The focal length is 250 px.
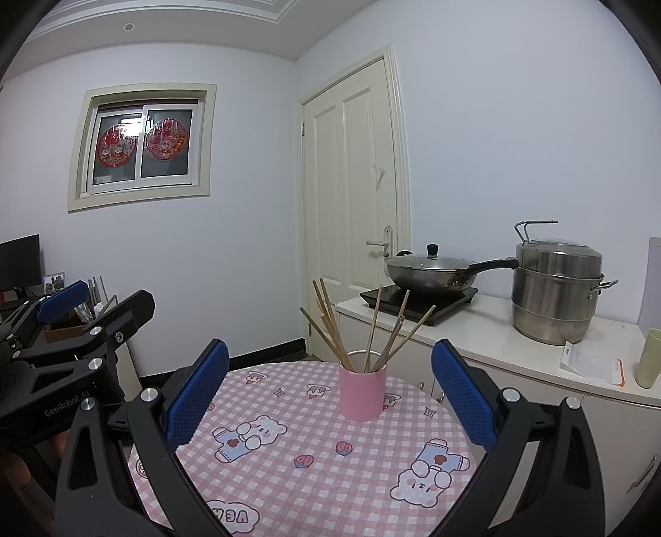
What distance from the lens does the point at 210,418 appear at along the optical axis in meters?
0.38

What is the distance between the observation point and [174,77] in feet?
3.87

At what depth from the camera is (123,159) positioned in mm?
1180

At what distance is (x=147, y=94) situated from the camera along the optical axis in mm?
1109

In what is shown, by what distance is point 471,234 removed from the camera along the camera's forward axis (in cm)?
90.3

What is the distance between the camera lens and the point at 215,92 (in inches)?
54.28

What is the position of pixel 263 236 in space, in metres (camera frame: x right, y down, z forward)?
(-0.470, -0.237, 1.785)

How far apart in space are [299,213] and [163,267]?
3.472 feet

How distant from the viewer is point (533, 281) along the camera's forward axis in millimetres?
475

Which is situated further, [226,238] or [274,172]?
[274,172]

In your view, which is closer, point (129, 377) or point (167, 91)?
point (129, 377)

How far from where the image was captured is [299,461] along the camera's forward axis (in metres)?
0.30

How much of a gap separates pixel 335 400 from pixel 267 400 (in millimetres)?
136

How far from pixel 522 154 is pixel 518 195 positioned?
0.16 meters

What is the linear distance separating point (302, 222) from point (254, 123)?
2.810 ft

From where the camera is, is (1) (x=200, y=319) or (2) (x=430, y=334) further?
(1) (x=200, y=319)

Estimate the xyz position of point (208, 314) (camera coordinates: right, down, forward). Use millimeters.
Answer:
(-832, 308, 1605)

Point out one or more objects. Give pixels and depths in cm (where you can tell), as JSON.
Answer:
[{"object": "pale green cup", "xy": [651, 356]}, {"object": "white counter", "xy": [495, 343], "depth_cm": 49.3}, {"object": "round table", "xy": [289, 466], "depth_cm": 29.1}, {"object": "pink cup", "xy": [362, 393], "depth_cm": 38.1}, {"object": "steel steamer pot", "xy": [555, 285]}, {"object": "paper packet", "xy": [591, 365]}]
